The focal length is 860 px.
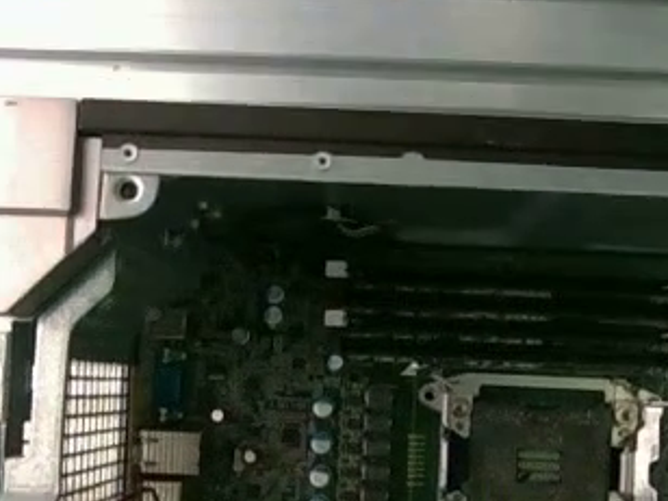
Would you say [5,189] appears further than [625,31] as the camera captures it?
No

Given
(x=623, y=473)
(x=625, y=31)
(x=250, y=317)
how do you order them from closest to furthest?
(x=623, y=473) < (x=250, y=317) < (x=625, y=31)

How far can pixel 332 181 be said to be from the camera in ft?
0.732

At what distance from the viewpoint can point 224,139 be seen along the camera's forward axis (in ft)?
0.743

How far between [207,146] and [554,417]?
7.81 inches

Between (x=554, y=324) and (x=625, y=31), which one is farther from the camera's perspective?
(x=625, y=31)

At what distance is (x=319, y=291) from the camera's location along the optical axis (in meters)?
0.364

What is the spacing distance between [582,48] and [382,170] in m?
0.217

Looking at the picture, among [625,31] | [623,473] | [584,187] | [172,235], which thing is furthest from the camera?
[625,31]

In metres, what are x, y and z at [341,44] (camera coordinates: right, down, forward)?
(0.004, -0.093, 0.408)

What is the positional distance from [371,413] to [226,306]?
7.6 cm

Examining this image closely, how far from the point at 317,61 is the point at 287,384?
0.150 meters

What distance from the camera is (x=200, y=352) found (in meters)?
0.367

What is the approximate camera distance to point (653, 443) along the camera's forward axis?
334 millimetres

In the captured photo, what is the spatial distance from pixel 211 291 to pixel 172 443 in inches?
2.69

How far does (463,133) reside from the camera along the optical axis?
22.1cm

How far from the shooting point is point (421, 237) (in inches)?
14.25

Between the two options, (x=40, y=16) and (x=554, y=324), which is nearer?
(x=554, y=324)

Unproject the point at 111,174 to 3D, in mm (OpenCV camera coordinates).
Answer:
(-57, -19, 229)

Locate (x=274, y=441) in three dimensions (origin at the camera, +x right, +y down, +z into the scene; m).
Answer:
(-0.025, 0.081, 0.360)

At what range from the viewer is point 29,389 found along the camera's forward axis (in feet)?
0.781

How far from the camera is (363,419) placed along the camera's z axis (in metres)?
0.357

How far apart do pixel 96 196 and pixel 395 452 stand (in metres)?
0.181
